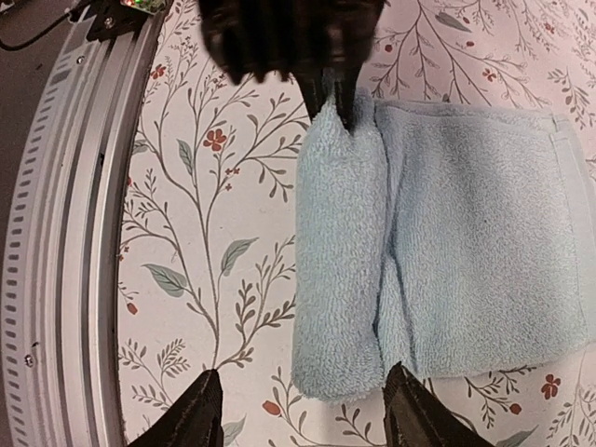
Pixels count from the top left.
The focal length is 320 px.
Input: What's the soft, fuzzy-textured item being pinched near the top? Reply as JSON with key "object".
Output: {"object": "towel"}
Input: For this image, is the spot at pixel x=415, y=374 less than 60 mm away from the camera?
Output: no
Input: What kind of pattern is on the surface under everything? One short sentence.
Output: The surface has a floral pattern of leafy vines and small red flowers.
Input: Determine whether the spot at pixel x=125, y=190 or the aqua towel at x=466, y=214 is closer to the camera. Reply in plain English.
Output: Of the spot at pixel x=125, y=190 and the aqua towel at x=466, y=214, the shallower in depth is the aqua towel at x=466, y=214.
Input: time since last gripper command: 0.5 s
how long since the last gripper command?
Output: 0.5 s
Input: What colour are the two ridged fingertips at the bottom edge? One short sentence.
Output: The ridged fingertips are black.
